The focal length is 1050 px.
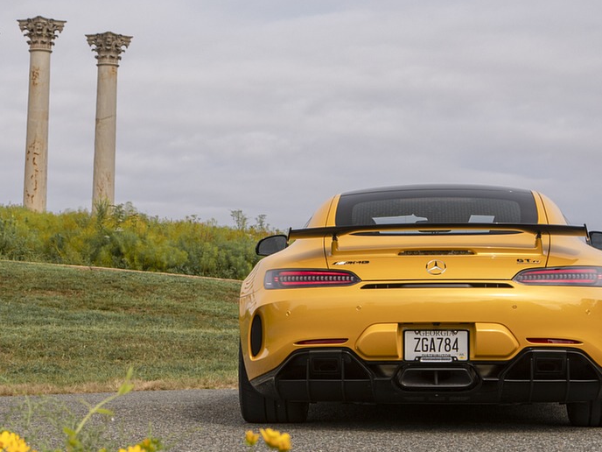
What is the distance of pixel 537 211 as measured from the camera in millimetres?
6411

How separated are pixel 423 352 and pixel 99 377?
579 cm

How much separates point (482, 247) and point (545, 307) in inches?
17.9

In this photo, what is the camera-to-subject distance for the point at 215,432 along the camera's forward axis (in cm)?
583

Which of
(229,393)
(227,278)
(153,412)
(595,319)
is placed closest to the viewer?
(595,319)

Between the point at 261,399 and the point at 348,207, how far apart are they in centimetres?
133

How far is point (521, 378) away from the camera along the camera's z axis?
216 inches

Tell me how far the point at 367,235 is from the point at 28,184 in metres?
30.5

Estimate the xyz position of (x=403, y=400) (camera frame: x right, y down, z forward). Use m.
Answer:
(0.55, 0.93, 5.59)

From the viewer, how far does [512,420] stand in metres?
6.56

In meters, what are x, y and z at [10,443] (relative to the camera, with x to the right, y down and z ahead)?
(-0.67, 0.50, 2.41)

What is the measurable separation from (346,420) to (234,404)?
1300mm

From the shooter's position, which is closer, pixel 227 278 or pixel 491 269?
pixel 491 269

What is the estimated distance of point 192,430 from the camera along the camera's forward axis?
5.77m

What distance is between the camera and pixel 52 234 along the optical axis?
87.8ft

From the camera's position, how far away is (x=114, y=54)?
35.6 m

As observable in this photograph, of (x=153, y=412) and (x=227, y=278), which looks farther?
(x=227, y=278)

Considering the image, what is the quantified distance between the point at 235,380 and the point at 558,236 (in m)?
4.79

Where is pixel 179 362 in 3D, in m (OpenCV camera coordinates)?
(-1.47, 1.65, 12.78)

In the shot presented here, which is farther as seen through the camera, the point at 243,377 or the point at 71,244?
the point at 71,244

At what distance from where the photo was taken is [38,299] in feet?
61.4

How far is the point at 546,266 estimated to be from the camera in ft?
18.0

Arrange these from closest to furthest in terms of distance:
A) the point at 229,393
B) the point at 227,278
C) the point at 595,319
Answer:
the point at 595,319 → the point at 229,393 → the point at 227,278
